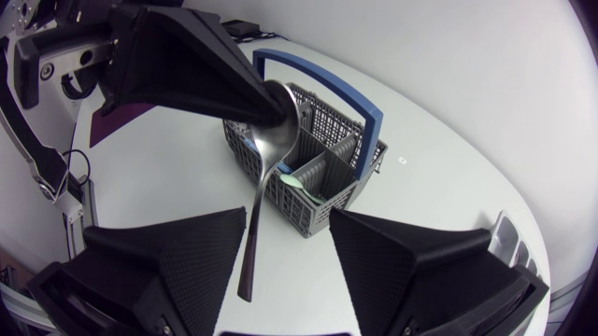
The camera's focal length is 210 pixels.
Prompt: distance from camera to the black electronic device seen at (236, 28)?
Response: about 34.3 inches

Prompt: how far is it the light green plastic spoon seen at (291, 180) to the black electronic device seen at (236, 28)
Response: about 37.2 inches

